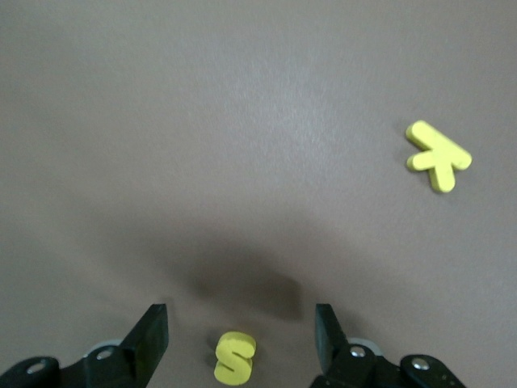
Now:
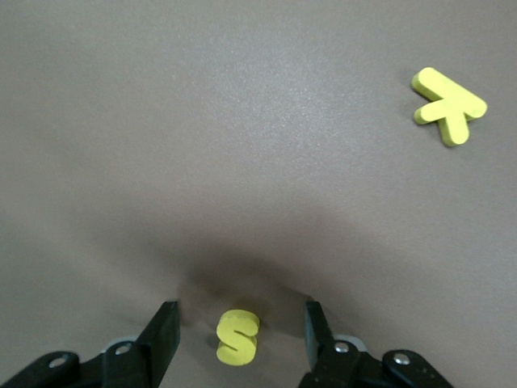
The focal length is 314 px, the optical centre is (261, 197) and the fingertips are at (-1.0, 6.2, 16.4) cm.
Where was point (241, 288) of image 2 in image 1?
[241, 308]
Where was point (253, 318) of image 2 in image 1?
[250, 341]
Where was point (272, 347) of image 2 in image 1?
[266, 370]
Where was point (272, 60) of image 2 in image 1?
[281, 104]
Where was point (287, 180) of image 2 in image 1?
[287, 202]
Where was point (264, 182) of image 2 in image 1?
[264, 199]
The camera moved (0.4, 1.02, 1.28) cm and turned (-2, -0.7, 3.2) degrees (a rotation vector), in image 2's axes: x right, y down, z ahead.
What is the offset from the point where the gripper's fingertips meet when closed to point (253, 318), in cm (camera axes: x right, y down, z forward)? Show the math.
Same point in image 1: (250, 341)
Lens distortion: small
Corrected for the turn = (250, 341) rotated by (2, 0.7, -3.2) degrees = (262, 328)
Parallax in y = 328 - 318 = 10 px
Pixels from centre = 328 - 197 = 131 px
Depth = (focal length · move down - pixels from centre · move ahead) / parallax = (314 · 1.02 - 131 · 1.28) / 10 = (320.28 - 167.68) / 10 = 152.6 / 10 = 15.3 cm
Right of the camera = (x - centre x) · depth / focal length = (253 - 261) · 15.3 / 314 = -0.4 cm
Down from the camera = (y - centre y) · depth / focal length = (318 - 197) · 15.3 / 314 = 5.9 cm
Offset = (right, down, depth) - fingertips = (-0.4, 5.9, 15.3) - (-1.0, 6.2, 16.4) = (0.6, -0.3, -1.1) cm
If I closed now, would that point be between the fingertips? yes
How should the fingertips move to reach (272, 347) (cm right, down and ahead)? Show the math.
Same point in image 1: (266, 370)
Lens distortion: small
Corrected for the turn = (266, 370) rotated by (2, 0.7, -3.2) degrees = (279, 355)
Parallax in y = 355 - 347 = 8 px, too small to triangulate
Depth by eye ≈ 15.4 cm
Right of the camera = (x - centre x) · depth / focal length = (272 - 261) · 15.4 / 314 = 0.5 cm
Down from the camera = (y - centre y) · depth / focal length = (347 - 197) · 15.4 / 314 = 7.4 cm
Offset = (right, down, depth) - fingertips = (0.5, 7.4, 15.4) - (-1.0, 6.2, 16.4) = (1.5, 1.2, -1.0) cm
If I closed now, would that point be between the fingertips? maybe
